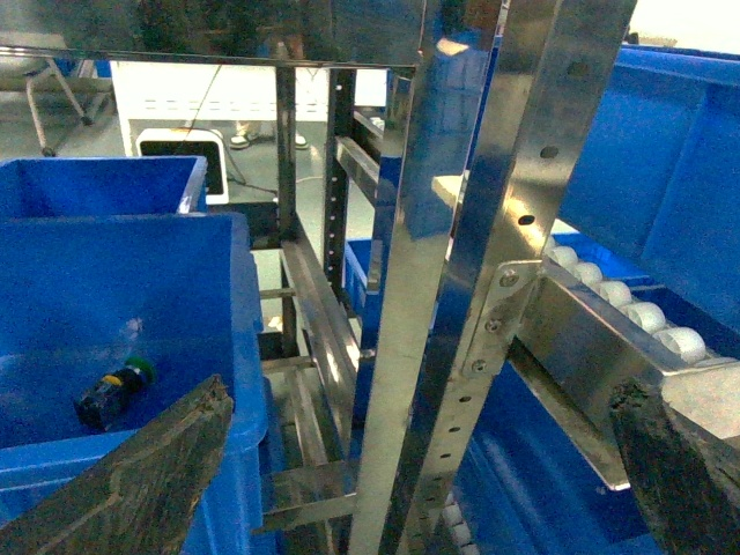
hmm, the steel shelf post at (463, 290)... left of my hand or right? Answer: right
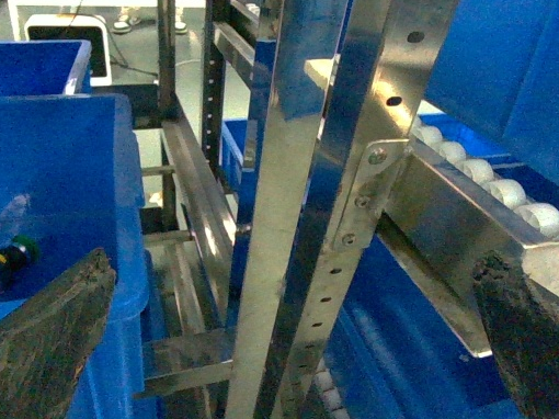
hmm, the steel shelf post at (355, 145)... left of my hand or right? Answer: right
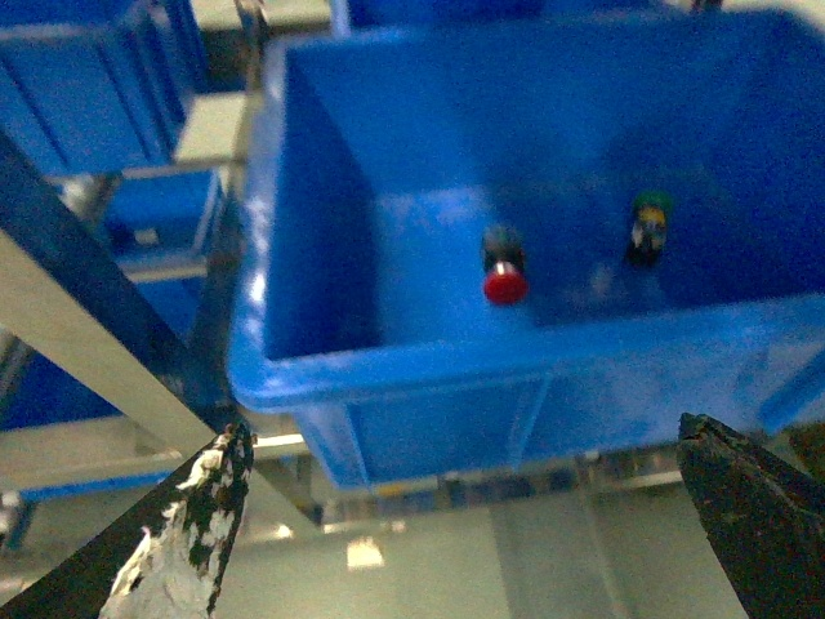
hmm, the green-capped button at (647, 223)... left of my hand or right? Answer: right
